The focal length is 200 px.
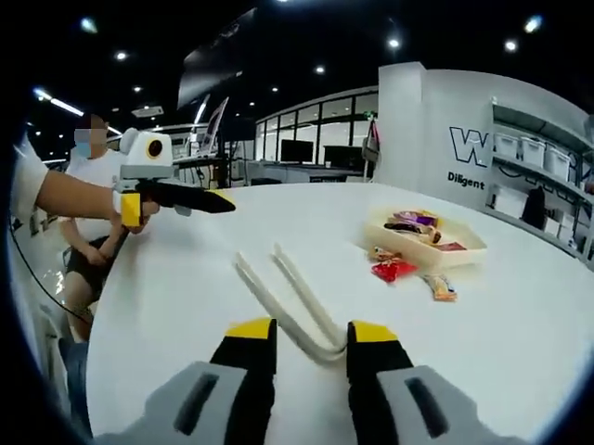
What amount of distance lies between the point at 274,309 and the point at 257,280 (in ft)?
0.124

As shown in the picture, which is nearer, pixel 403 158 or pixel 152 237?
pixel 152 237

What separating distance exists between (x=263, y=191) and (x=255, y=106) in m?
5.103

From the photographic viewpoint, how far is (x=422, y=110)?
5.839 feet

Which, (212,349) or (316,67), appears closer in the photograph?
(212,349)

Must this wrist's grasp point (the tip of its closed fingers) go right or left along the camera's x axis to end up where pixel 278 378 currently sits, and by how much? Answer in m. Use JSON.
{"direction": "left", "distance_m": 0.028}

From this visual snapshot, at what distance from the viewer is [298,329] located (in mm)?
119

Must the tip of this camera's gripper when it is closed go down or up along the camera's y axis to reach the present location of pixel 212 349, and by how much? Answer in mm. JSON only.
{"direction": "down", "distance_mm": 18}

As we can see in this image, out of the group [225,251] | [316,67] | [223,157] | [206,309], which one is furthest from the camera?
[316,67]

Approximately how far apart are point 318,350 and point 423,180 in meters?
2.732

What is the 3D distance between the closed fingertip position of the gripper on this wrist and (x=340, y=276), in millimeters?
63

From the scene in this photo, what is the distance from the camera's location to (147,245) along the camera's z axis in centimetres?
21.0

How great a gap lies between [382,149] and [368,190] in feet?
6.513

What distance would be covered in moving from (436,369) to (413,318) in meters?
0.052

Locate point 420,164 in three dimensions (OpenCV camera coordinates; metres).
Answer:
(1.400, -0.846, 2.046)

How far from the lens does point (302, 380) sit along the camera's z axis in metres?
0.084

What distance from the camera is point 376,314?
13.6 cm

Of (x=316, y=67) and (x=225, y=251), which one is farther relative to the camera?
(x=316, y=67)

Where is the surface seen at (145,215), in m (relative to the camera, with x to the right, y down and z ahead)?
(-0.226, -0.023, 0.200)

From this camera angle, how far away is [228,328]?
11.5 cm

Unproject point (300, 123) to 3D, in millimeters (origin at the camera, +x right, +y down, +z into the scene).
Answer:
(-212, -2747, 4397)

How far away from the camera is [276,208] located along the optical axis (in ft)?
1.362

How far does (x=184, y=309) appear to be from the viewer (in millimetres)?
122

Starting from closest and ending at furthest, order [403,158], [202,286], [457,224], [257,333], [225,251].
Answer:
[257,333], [202,286], [225,251], [457,224], [403,158]

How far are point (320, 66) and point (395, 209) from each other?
11.680 feet

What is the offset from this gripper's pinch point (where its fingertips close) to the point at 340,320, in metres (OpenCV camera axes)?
(0.012, 0.009, 0.003)

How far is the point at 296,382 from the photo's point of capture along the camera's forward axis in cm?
8.3
